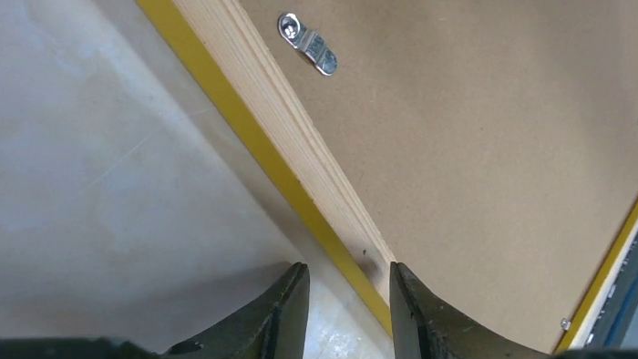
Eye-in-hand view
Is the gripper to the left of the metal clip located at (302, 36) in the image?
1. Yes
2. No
2
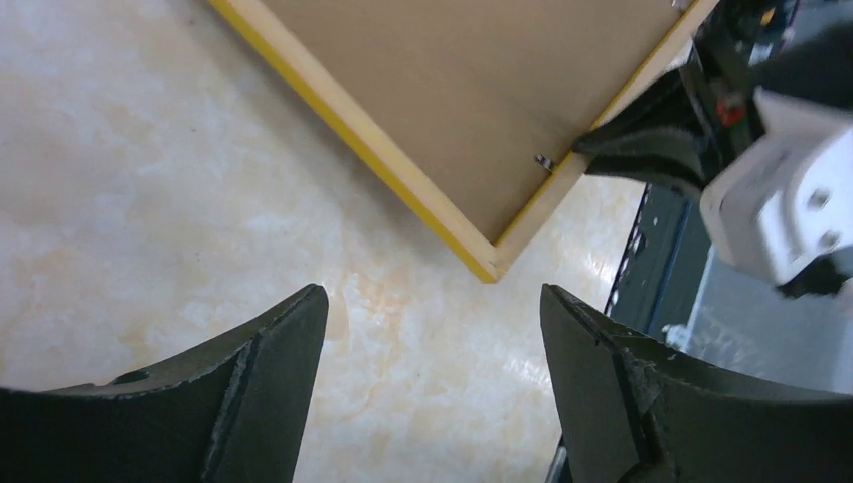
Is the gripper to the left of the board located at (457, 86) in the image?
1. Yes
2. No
1
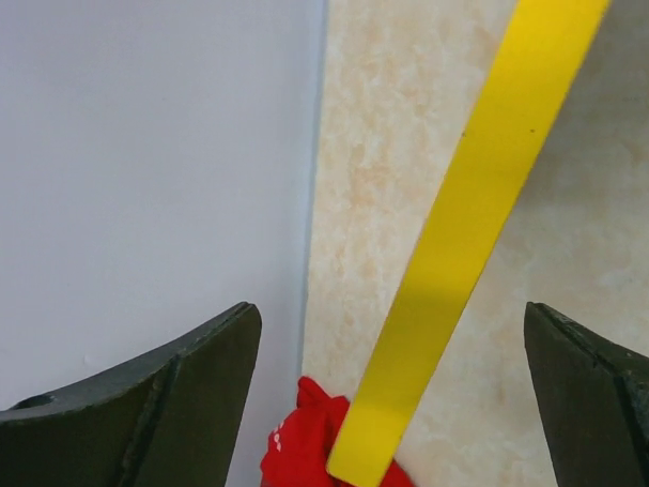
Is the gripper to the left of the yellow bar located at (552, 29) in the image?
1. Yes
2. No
1
